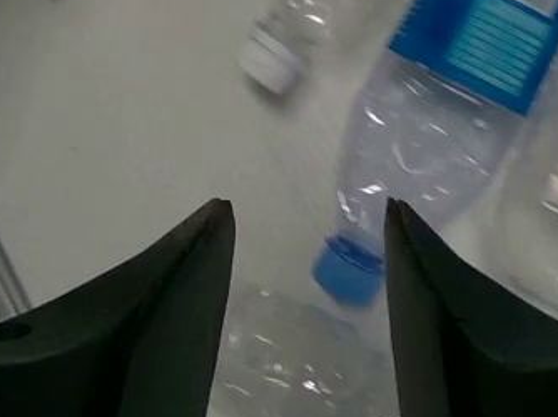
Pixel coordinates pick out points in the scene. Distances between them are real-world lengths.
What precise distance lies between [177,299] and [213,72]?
0.271 metres

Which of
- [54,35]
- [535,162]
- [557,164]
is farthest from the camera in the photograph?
[54,35]

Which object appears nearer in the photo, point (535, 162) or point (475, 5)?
point (475, 5)

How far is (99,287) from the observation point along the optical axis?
9.8cm

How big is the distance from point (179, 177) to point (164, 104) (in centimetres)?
4.2

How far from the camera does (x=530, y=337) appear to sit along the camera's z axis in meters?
0.075

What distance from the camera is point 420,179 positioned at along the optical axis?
12.73 inches

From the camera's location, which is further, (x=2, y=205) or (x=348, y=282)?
(x=2, y=205)

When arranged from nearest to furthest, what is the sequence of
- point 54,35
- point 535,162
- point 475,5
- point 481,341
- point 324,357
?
point 481,341 → point 475,5 → point 535,162 → point 324,357 → point 54,35

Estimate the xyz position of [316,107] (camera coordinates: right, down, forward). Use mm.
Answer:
(20, -53, 338)

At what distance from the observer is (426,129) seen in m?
0.322

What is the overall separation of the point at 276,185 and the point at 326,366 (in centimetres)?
9.5

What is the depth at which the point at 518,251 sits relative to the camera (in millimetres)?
310

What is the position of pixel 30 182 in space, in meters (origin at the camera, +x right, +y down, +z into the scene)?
(-0.142, -0.016, 0.389)

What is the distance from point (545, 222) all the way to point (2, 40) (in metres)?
0.323

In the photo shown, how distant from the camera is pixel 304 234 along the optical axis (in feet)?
1.120

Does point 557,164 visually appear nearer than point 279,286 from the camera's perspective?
Yes

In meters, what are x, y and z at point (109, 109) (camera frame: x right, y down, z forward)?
(-0.095, -0.056, 0.374)

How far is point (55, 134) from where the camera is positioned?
0.384 meters

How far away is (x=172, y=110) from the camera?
36.2 centimetres

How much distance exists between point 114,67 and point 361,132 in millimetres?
147

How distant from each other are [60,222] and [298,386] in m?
0.162

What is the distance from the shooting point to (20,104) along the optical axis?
391 mm
